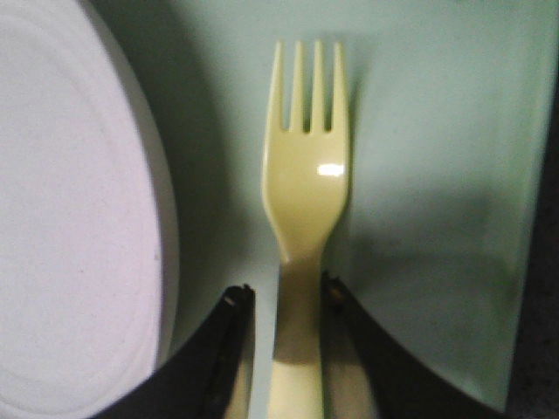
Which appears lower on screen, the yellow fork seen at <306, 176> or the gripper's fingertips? The gripper's fingertips
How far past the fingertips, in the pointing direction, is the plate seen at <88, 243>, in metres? 0.055 m
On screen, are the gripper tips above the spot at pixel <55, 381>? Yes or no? Yes
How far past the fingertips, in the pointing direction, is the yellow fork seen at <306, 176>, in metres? 0.022 m
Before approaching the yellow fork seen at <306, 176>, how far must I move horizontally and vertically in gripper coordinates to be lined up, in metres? Right 0.005 m, up 0.033 m
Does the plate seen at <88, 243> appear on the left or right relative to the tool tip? Left
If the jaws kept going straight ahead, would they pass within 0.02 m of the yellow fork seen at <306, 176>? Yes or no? No
